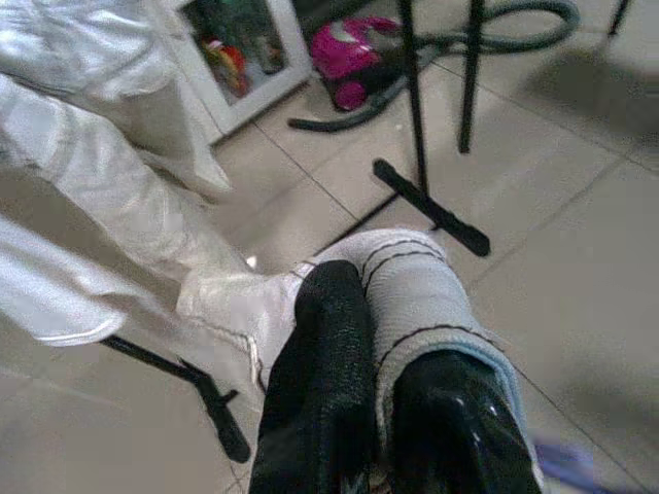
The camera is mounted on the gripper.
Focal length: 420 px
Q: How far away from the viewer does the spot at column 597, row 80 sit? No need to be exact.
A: 983 mm.
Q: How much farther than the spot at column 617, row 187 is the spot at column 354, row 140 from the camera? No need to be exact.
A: 233 mm.
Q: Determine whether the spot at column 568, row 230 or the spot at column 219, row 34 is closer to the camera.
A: The spot at column 568, row 230.
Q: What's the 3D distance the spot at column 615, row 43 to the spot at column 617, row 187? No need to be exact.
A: 415 mm.
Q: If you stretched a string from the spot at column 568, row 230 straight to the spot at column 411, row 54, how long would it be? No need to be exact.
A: 493 mm.
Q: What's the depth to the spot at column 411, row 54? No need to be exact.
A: 648 mm.
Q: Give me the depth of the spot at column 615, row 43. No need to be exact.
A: 1018 mm.
